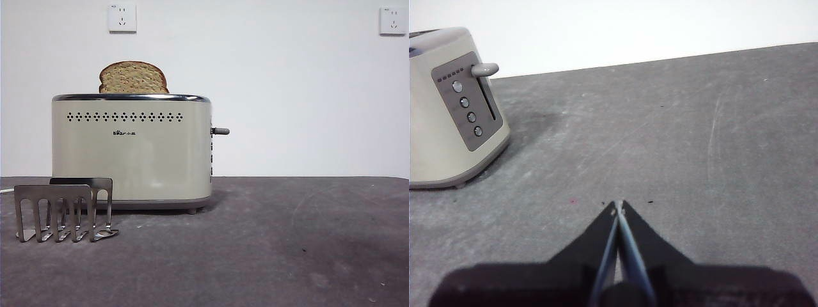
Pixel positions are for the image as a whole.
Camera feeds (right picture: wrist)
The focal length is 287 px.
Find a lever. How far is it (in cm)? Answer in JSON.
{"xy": [484, 69], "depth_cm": 36.6}
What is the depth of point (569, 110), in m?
0.552
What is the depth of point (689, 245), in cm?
25.4
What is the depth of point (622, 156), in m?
0.389
